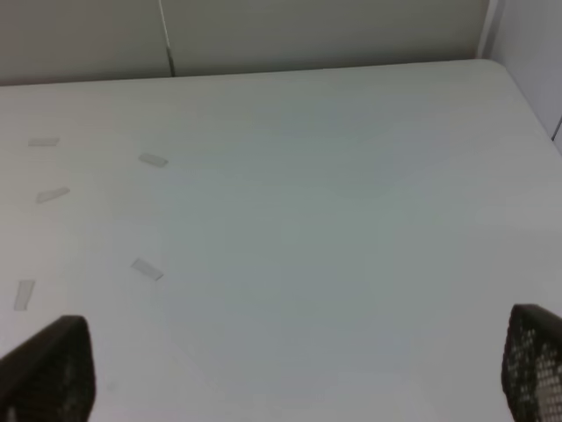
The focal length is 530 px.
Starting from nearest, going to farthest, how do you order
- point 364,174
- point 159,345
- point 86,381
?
point 86,381
point 159,345
point 364,174

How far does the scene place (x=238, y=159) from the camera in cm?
59.4

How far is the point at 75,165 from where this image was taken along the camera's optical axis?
23.36 inches

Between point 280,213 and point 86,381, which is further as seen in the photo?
point 280,213

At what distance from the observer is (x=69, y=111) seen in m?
0.672

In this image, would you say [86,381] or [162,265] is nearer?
[86,381]

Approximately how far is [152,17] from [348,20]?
0.849ft

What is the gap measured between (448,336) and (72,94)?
0.549m

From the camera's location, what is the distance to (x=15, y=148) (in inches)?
24.43

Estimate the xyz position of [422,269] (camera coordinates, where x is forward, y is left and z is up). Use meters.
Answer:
(0.478, -0.124, -0.050)

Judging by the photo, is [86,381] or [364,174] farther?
[364,174]

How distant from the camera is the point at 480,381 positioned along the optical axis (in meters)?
0.404

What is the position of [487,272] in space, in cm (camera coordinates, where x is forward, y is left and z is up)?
(47.5, -18.0, -5.3)

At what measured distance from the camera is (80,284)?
47.5 cm

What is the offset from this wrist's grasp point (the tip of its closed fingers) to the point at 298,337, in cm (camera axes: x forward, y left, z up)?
(31.2, -1.0, -7.0)

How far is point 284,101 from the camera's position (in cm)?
67.6

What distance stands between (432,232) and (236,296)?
195 millimetres

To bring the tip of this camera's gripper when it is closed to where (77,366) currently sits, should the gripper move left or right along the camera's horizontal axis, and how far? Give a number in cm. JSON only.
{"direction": "left", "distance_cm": 4.6}

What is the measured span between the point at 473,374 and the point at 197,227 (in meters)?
0.276

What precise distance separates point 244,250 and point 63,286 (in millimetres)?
161

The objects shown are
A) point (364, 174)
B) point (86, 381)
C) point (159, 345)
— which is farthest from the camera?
point (364, 174)

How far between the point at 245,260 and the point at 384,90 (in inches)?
12.87

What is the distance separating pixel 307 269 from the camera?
48.0 cm

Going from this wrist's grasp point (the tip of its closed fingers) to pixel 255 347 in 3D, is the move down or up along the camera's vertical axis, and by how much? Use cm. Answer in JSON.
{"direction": "down", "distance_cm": 7.7}

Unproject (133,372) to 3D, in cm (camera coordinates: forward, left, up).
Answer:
(41.4, 11.5, -12.2)

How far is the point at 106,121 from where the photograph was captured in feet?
2.145

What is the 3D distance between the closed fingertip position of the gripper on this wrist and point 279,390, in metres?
0.299
